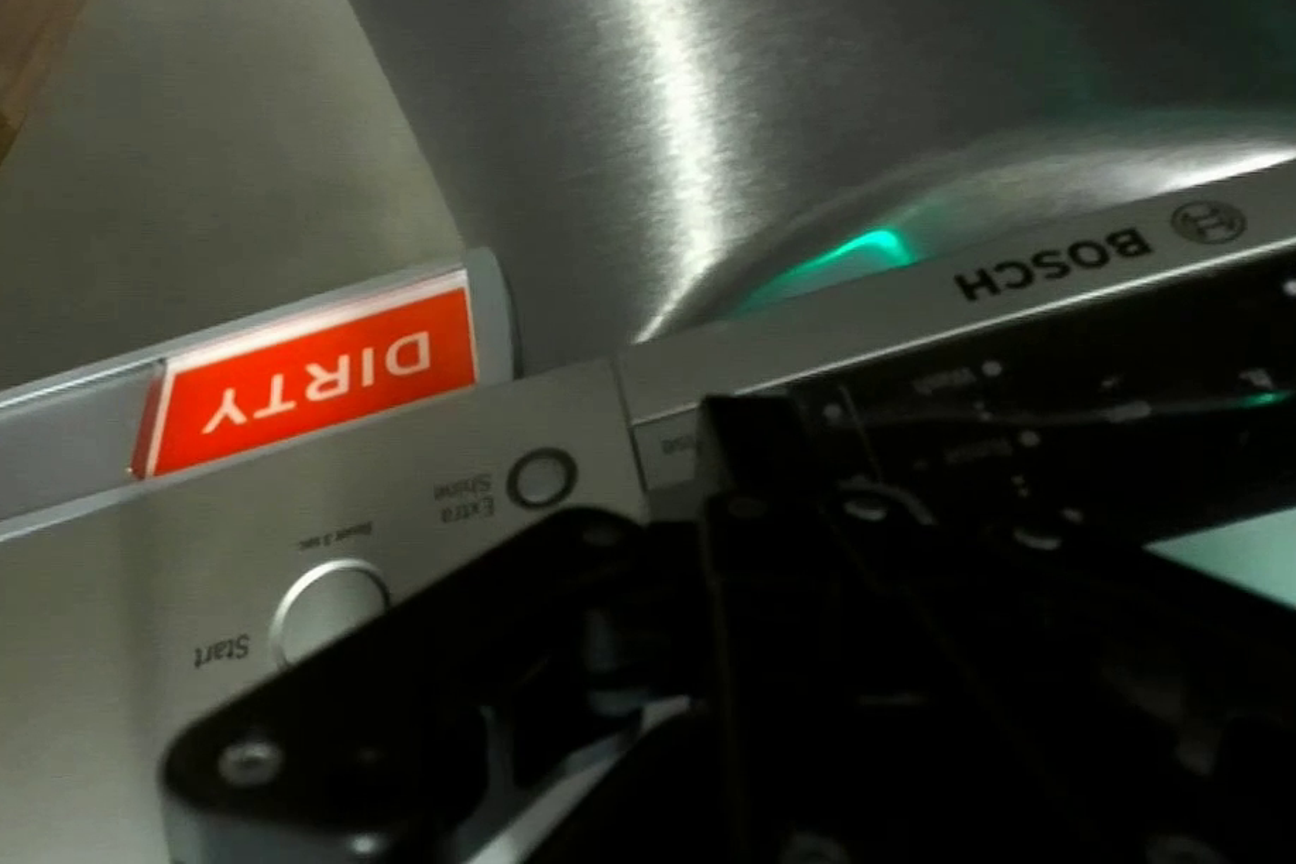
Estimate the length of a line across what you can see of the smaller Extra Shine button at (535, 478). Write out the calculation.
Actual span ≈ 1.3 cm
Edge pixels: (507, 478), (576, 478)
Span in the image = 576 - 507 = 69 px
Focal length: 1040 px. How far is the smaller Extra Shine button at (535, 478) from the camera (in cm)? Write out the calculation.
Depth = focal length × actual span / span in the image = 1040 × 1.3 / 69 = 19.6 cm
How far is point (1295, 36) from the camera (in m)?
0.24
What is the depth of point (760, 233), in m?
0.24
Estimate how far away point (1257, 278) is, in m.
0.18
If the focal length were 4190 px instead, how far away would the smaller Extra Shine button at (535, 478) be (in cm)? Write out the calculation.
Depth = focal length × actual span / span in the image = 4190 × 1.3 / 69 = 78.9 cm
